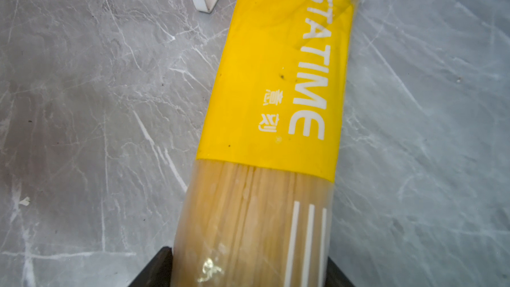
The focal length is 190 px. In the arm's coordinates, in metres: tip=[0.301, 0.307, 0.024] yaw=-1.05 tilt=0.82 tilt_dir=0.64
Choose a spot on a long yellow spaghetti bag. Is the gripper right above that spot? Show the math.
Long yellow spaghetti bag: at (285, 18)
Going straight down, the gripper lands at: (246, 257)
Gap right in the picture: about 0.026 m
Gap up in the picture: about 0.127 m
Picture right, in the arm's axes = (cos(yaw), sin(yaw)) = (cos(-1.05), sin(-1.05)) = (0.498, -0.867)
Picture up, in the arm's axes = (-sin(yaw), cos(yaw)) = (0.867, 0.498)
Move = gap right * picture right + gap up * picture up = 0.026 * (0.498, -0.867) + 0.127 * (0.867, 0.498) = (0.123, 0.041) m
Goal = tip + move = (0.301, 0.307) + (0.123, 0.041) = (0.424, 0.348) m
Distance to move = sqrt(0.123^2 + 0.041^2) = 0.130 m
Lined up (within 0.02 m)? 0.130 >= 0.02, so no
